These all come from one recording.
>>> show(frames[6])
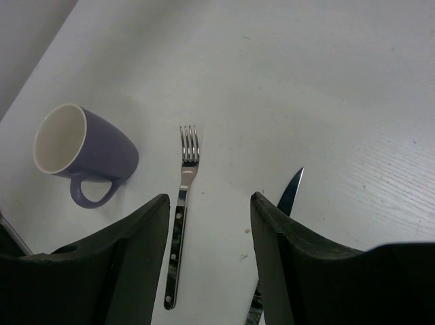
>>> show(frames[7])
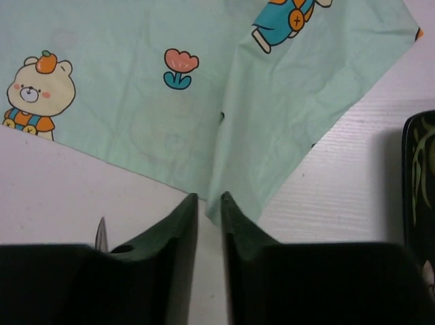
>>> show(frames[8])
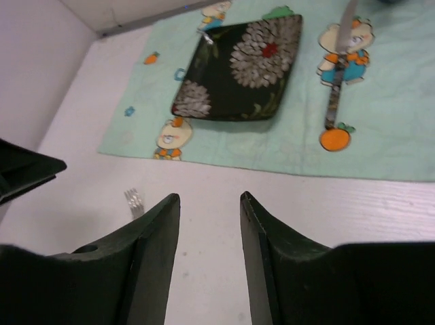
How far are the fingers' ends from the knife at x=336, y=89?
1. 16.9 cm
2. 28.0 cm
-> 2.
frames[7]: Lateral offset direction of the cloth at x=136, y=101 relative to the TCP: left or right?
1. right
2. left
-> 2.
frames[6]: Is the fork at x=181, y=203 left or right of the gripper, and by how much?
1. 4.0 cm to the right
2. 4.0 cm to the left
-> 2.
